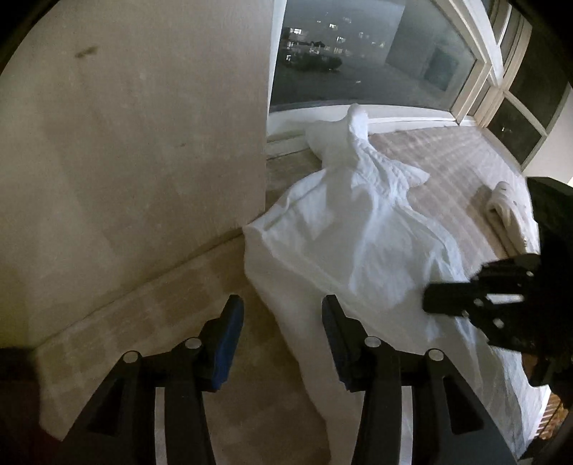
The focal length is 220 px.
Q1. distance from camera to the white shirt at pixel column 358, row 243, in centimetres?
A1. 14.7 cm

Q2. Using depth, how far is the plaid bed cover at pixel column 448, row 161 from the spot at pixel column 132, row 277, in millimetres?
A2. 447 mm

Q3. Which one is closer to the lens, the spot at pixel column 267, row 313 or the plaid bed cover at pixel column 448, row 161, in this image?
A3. the spot at pixel column 267, row 313

